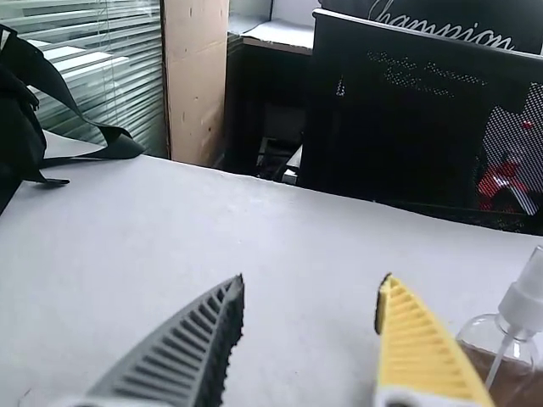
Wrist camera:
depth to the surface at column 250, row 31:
165.3 cm
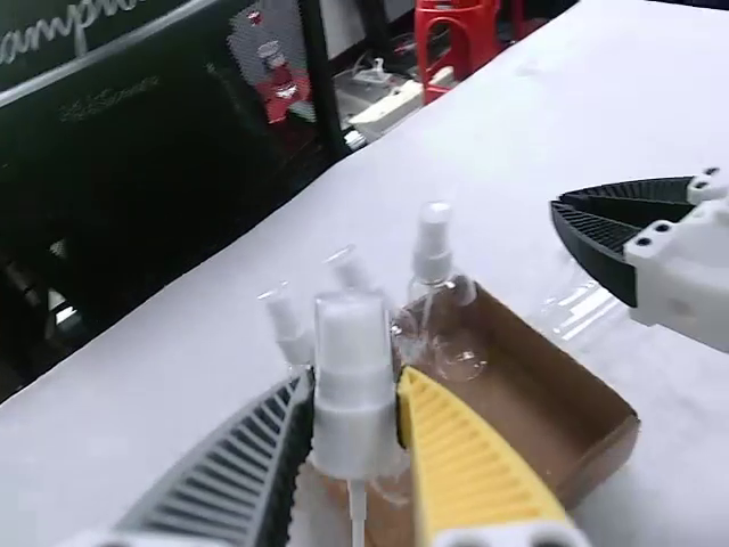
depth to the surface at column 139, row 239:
64.8 cm
